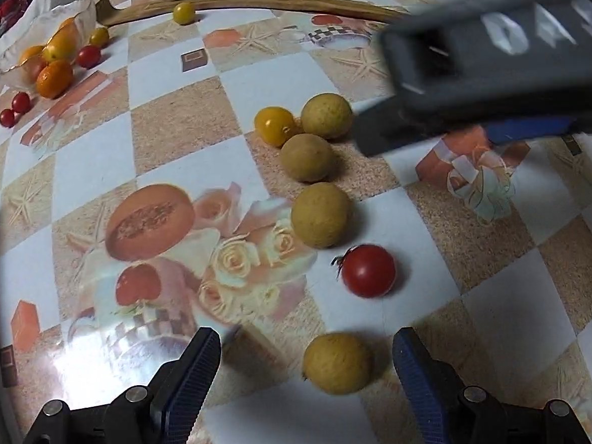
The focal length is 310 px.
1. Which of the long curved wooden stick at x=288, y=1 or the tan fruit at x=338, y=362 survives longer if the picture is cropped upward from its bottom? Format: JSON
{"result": "the long curved wooden stick"}
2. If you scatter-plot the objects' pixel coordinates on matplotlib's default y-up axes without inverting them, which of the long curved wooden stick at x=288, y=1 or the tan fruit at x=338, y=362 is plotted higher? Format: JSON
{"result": "the tan fruit"}
